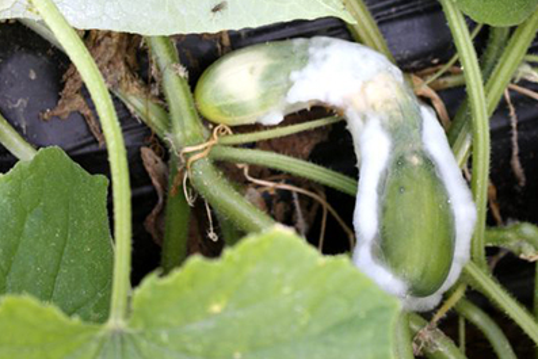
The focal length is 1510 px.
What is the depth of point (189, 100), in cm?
62.0
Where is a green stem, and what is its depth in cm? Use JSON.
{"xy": [477, 121], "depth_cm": 62.0}
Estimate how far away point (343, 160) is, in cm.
68.5
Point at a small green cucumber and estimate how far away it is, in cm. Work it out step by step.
Position in the image: (385, 149)
Opposite edges: (266, 44), (464, 263)
Apparent size = √((464 - 266)² + (263 - 44)²) = 295 px
True size ≈ 11.9 cm
Distance from the camera = focal length · true size / apparent size = 1510 · 11.9 / 295 = 60.9 cm
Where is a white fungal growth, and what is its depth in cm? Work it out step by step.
Position in the image: (374, 146)
Opposite edges: (325, 38), (445, 290)
Apparent size = √((445 - 325)² + (290 - 38)²) = 279 px
True size ≈ 11.3 cm
Distance from the camera = focal length · true size / apparent size = 1510 · 11.3 / 279 = 61.2 cm
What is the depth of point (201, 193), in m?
0.613
